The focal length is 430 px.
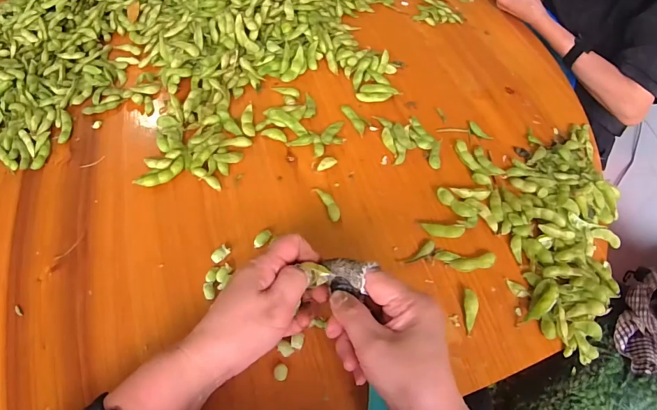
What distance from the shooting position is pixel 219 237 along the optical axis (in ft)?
1.309

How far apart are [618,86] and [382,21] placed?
43.5 cm

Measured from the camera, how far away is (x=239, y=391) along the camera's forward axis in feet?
1.057

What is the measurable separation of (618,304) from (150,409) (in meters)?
0.862

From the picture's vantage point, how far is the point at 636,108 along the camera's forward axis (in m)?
0.621

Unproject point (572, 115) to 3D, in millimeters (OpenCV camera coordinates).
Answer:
(370, -128, 563)

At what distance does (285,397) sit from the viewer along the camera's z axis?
0.326 meters

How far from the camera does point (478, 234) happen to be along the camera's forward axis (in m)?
0.427

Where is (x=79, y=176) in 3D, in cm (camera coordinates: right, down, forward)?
(-27.6, -2.7, 41.9)

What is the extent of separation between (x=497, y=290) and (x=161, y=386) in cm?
31.4

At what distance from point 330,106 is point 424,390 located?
349mm

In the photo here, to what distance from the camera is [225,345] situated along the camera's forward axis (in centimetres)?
27.2

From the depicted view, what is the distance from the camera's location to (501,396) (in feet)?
3.431

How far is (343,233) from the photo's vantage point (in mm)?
416

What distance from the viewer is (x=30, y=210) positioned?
1.263 ft

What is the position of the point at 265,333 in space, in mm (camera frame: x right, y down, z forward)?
(-42, 88, 281)
